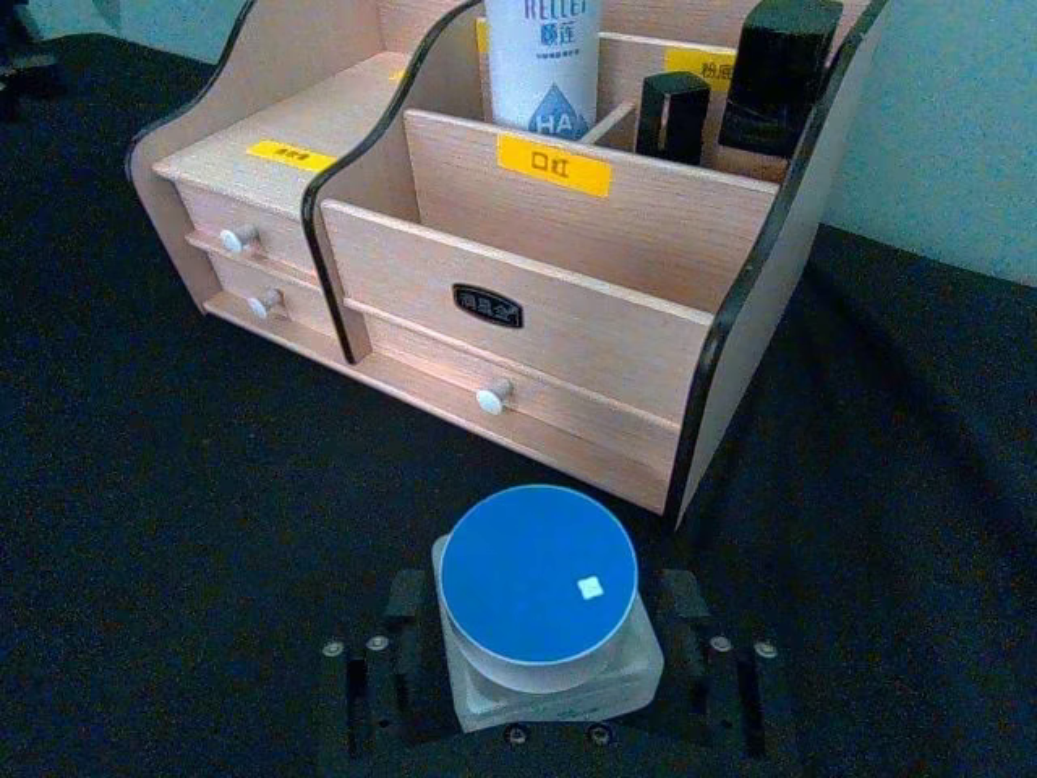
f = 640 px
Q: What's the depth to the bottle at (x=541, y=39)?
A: around 0.232 m
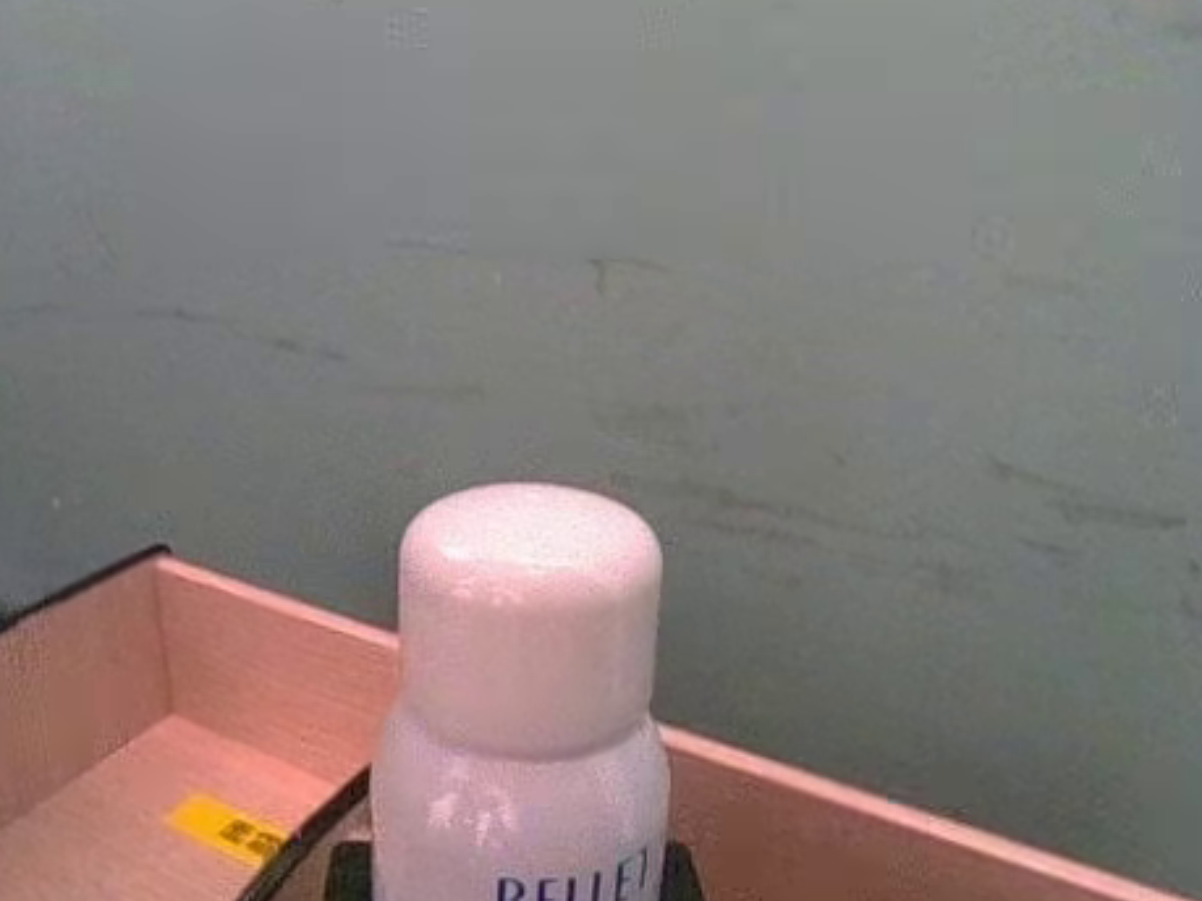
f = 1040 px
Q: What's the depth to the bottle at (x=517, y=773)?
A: around 0.122 m
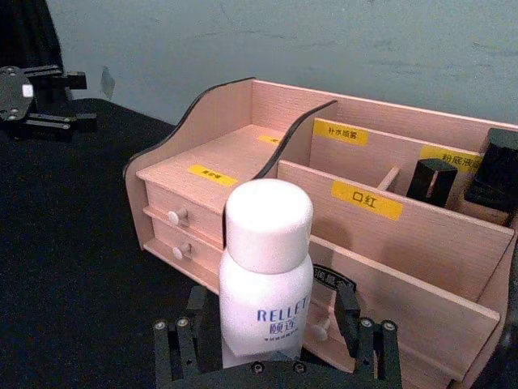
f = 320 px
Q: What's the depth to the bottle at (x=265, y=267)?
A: around 0.127 m
